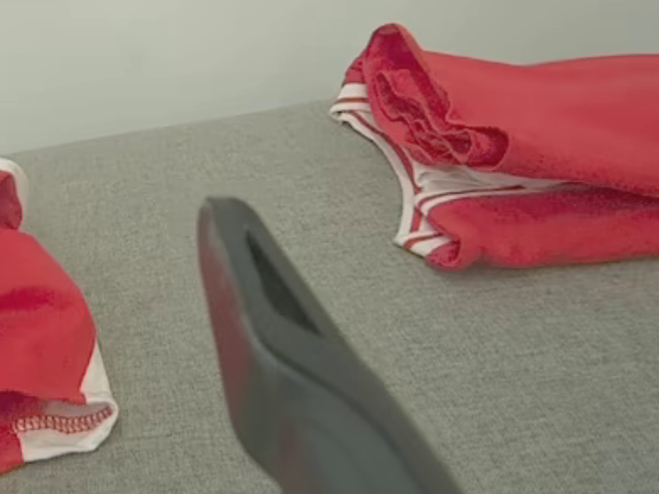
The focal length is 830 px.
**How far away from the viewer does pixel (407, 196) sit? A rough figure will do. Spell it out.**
Fifteen inches

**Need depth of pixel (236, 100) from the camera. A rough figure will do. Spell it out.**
Twenty-five inches

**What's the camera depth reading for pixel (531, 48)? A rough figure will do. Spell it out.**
Twenty-seven inches

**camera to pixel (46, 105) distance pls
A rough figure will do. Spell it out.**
Twenty-three inches

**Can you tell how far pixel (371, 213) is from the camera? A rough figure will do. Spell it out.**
Fourteen inches

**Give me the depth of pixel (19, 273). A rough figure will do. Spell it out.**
Eleven inches

